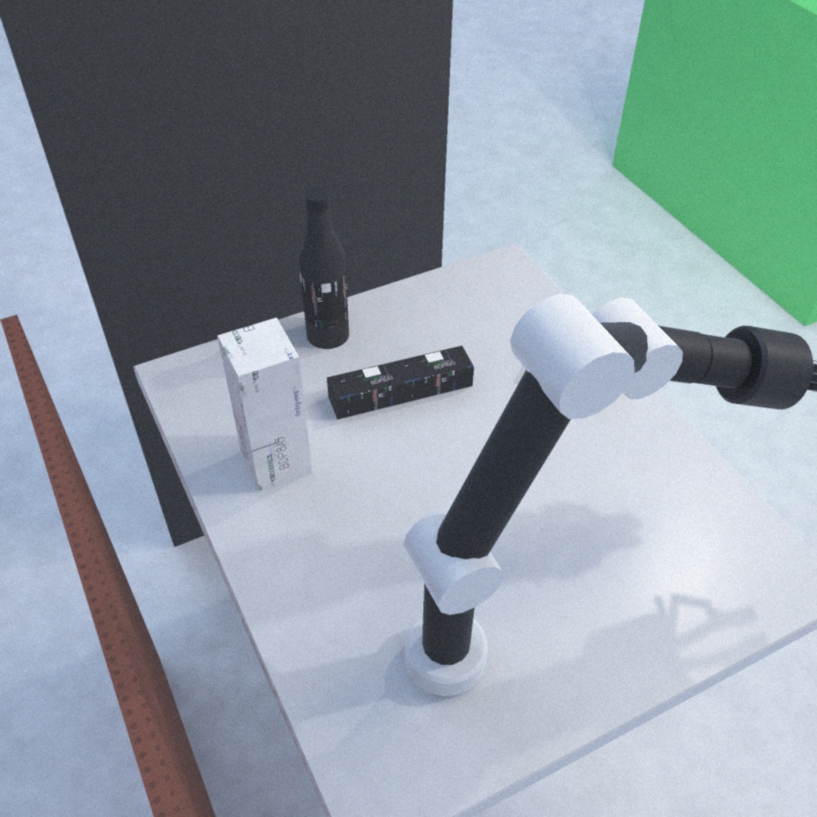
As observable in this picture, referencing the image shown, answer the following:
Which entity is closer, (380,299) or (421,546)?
(421,546)

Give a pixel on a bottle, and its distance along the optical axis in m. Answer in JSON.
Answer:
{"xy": [323, 275], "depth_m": 1.147}

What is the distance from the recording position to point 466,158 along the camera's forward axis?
2.95 m

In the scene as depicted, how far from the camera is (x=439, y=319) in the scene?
1.28 m

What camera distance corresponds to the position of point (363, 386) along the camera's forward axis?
3.742 feet

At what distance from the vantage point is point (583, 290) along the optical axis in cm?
250.0

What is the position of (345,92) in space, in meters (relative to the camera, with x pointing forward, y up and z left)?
(1.373, 0.481, 0.097)

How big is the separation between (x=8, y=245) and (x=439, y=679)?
2.24 meters

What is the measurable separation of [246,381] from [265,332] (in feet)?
0.22

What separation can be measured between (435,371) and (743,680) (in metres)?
1.00

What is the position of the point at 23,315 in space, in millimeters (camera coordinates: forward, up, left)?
(2413, 249, 1032)

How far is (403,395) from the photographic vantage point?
116.0cm

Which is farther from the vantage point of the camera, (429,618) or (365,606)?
(365,606)

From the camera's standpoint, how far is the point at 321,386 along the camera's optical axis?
1194 mm

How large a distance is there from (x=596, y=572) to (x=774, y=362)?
312mm

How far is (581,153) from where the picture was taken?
2976 mm

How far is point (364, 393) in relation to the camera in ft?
3.72

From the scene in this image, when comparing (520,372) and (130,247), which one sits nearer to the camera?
(520,372)
